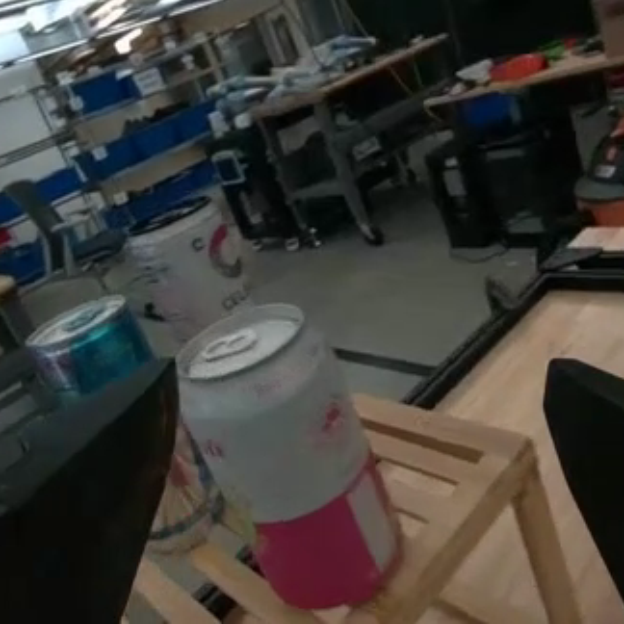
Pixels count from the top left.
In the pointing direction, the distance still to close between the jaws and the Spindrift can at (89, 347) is 16.8 cm.
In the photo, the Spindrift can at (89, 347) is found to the left of the gripper.
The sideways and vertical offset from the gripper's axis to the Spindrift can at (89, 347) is 11.8 cm to the left and 7.3 cm down.
